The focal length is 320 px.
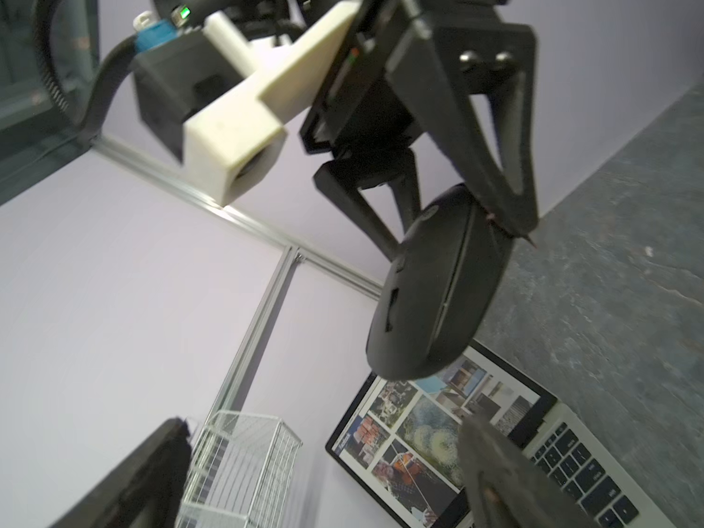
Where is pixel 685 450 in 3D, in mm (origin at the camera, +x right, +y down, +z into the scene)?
(293, 154, 321)

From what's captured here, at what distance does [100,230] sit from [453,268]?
0.791 metres

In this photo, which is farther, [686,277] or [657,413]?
[686,277]

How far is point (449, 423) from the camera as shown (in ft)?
1.584

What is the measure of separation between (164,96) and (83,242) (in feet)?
2.393

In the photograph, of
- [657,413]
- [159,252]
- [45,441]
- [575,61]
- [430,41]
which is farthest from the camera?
[159,252]

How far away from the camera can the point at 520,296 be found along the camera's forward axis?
587mm

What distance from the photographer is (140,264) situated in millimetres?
641

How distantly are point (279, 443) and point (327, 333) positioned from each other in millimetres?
351

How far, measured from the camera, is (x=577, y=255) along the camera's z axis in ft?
1.696

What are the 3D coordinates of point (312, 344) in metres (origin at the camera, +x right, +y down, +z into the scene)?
(-0.094, 0.174, 0.737)

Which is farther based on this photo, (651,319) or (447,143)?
(651,319)

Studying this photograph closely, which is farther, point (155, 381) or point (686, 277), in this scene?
point (155, 381)

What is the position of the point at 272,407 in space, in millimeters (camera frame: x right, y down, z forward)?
(-157, 262, 614)

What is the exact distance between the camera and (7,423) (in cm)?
41.3

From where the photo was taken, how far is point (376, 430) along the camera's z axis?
20.60 inches

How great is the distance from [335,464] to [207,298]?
0.408 m

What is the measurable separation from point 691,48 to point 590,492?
545 mm

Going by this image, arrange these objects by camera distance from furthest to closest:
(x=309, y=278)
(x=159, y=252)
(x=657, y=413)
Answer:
1. (x=309, y=278)
2. (x=159, y=252)
3. (x=657, y=413)

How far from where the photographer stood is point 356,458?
1.772 feet

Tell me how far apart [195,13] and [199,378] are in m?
0.575

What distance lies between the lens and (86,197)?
673 millimetres

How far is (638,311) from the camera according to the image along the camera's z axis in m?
0.406
